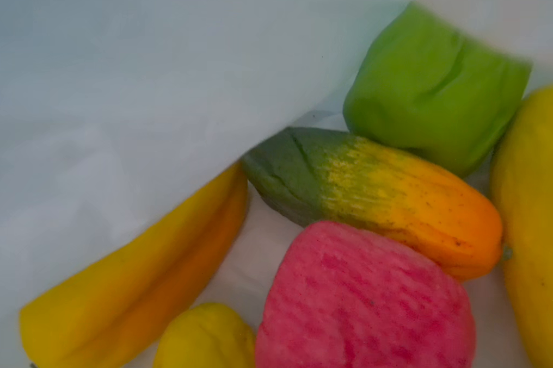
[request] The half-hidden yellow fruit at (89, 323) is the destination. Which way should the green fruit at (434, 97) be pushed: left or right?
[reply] left
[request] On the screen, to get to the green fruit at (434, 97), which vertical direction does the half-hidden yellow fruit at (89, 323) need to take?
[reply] up
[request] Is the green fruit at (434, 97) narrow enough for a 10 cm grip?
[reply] yes
